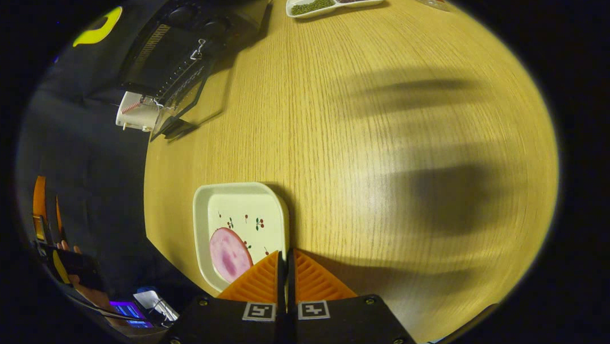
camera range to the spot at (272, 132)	6.5 inches
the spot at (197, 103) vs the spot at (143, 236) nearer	the spot at (197, 103)
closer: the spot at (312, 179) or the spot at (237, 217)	the spot at (312, 179)
